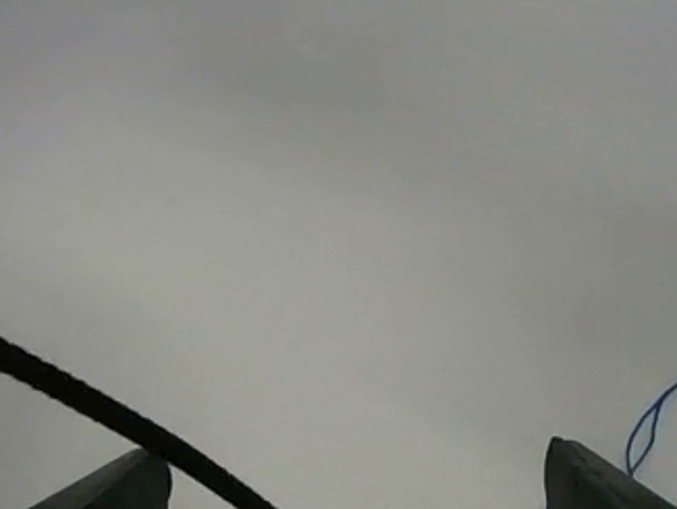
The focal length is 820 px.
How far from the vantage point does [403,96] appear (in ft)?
1.280

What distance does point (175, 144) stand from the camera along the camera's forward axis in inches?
18.12

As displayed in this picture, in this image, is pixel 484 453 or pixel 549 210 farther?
pixel 549 210

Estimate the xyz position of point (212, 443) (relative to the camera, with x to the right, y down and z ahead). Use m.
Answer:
(-0.057, 0.086, 0.368)

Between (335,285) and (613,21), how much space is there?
0.161 metres

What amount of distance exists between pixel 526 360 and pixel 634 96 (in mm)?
115

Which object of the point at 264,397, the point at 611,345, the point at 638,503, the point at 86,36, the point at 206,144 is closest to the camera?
the point at 638,503

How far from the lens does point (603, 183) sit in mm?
321

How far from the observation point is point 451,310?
333mm

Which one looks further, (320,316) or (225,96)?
(225,96)

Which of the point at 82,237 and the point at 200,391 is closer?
the point at 200,391

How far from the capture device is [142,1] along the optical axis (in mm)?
527

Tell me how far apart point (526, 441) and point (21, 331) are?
301mm

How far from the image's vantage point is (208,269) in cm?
41.1

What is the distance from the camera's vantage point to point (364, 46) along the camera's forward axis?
1.365 feet

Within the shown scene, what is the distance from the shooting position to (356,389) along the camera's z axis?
34.1 centimetres

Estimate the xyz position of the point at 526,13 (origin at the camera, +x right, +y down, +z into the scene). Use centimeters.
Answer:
(8.3, -10.5, 37.3)

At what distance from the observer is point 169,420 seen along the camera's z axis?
15.23 inches

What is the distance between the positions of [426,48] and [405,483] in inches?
7.95

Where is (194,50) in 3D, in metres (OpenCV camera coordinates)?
(-0.080, -0.113, 0.483)

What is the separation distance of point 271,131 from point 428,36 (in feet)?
0.298

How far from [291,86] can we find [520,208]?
15.2cm

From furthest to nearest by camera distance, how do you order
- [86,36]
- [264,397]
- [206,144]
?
[86,36] → [206,144] → [264,397]
